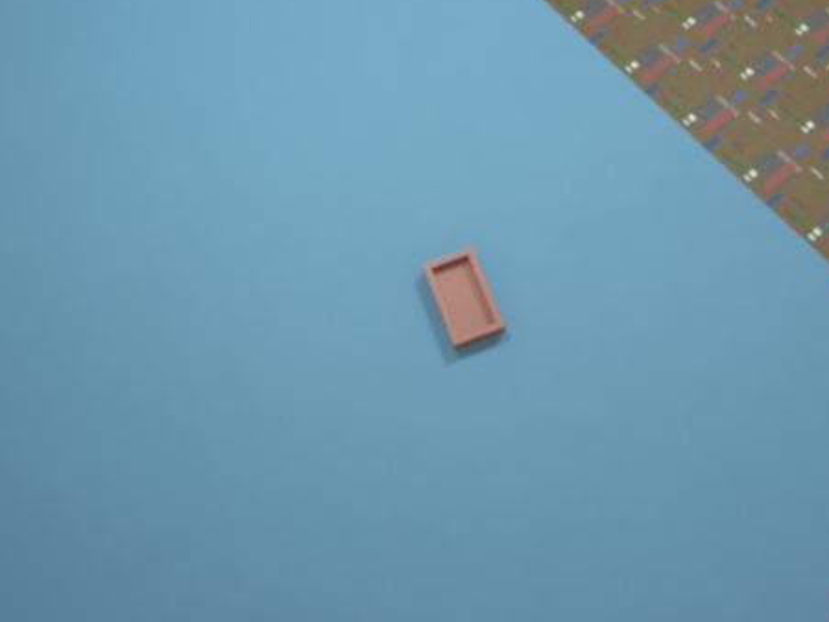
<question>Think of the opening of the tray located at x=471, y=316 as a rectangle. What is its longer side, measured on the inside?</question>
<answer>7.2 centimeters</answer>
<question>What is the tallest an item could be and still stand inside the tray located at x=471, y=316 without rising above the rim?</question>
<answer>0.8 centimeters</answer>
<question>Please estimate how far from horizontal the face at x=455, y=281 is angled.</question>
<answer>0°</answer>
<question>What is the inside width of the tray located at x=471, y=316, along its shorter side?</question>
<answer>3.6 centimeters</answer>
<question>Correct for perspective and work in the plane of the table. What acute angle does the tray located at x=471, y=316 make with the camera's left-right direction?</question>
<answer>71°</answer>
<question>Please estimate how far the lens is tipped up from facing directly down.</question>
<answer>20°</answer>
